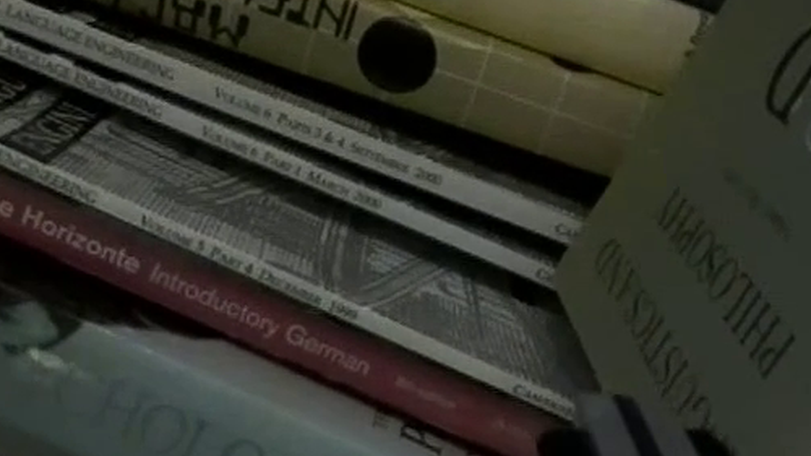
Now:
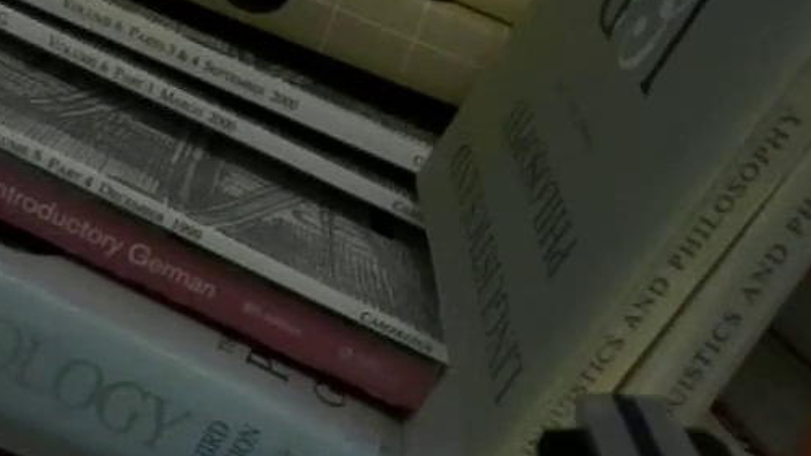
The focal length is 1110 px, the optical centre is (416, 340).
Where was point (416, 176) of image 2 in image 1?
[562, 247]
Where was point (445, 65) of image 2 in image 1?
[586, 134]
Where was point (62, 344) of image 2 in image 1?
[225, 426]
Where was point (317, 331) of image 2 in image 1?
[469, 405]
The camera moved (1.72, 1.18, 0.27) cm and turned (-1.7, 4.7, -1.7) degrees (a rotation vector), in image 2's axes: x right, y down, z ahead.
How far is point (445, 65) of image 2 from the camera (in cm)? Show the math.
Match in image 1: (586, 134)
Lens distortion: small
Without the rotation = (586, 134) rotated by (1.7, -4.7, 1.7) degrees = (501, 106)
Disparity in x = 501 - 445 = 56 px
Pixels from centre = 501 - 416 = 85 px
Depth = (focal length × move right - pixels from centre × move ahead) / disparity = (1110 × 1.72 - 85 × 0.27) / 56 = (1909.2 - 22.95) / 56 = 1886.25 / 56 = 33.7 cm
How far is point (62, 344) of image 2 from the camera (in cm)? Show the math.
Match in image 1: (225, 426)
Lens distortion: small
Without the rotation = (225, 426) rotated by (1.7, -4.7, 1.7) degrees = (128, 387)
Disparity in x = 128 - 62 = 66 px
Pixels from centre = 128 - 416 = -288 px
Depth = (focal length × move right - pixels from centre × move ahead) / disparity = (1110 × 1.72 - (-288) × 0.27) / 66 = (1909.2 - (-77.76)) / 66 = 1986.96 / 66 = 30.1 cm
